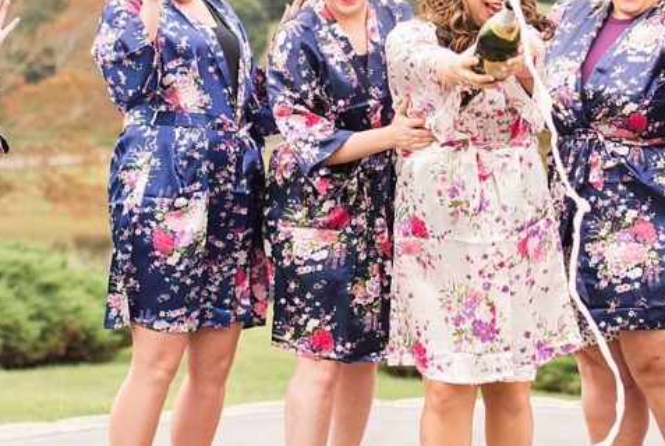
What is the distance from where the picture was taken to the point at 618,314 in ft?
14.0

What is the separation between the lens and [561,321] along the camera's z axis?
411 cm

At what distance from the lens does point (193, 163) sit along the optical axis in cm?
431

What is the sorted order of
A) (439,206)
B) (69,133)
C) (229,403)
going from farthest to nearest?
(69,133)
(229,403)
(439,206)

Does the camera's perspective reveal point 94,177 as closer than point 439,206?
No

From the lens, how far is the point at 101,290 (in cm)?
1119

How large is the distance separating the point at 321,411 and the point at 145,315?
0.56 meters

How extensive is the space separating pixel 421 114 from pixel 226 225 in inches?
28.1

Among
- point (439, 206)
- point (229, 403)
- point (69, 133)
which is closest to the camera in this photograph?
point (439, 206)

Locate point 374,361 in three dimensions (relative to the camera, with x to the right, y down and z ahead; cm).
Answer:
(12, 39, 439)

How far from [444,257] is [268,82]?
0.73 metres

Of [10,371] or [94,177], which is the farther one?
[94,177]

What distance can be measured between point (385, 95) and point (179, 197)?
63cm

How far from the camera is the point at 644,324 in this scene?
4240mm

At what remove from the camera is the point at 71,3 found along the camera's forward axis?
1357cm

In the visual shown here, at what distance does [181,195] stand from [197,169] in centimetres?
8

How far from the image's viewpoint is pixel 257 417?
6818 millimetres

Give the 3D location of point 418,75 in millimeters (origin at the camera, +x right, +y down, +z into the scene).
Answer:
(220, -374, 3945)

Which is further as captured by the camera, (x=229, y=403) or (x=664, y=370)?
(x=229, y=403)

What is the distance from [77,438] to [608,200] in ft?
9.45

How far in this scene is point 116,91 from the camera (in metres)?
4.35

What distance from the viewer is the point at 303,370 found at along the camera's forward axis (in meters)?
4.38

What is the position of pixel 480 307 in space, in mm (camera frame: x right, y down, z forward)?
(377, 215, 3977)
